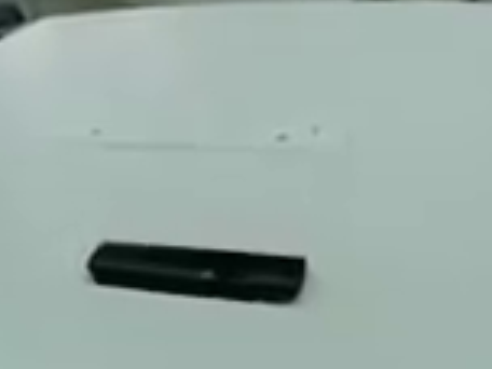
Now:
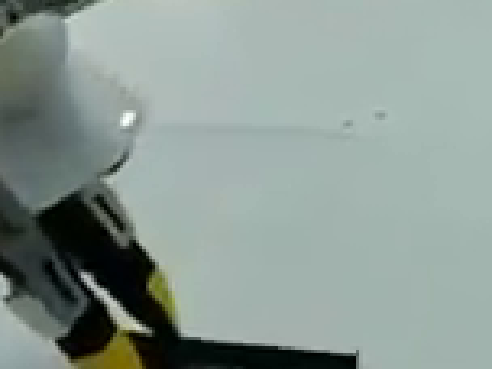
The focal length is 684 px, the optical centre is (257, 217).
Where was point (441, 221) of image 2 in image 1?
[386, 233]
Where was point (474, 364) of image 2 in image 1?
out of view
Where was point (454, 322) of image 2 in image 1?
[400, 330]
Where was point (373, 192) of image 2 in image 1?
[318, 205]
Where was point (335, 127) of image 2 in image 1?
[279, 143]
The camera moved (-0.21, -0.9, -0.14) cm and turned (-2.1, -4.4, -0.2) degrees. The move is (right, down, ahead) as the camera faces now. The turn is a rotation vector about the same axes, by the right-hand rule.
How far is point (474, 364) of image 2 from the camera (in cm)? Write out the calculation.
Same point in image 1: out of view, so can't triangulate
Depth ≈ 35.8 cm
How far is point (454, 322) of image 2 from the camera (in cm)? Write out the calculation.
Same point in image 1: (400, 330)
Lens distortion: too large to triangulate
Depth ≈ 38.9 cm
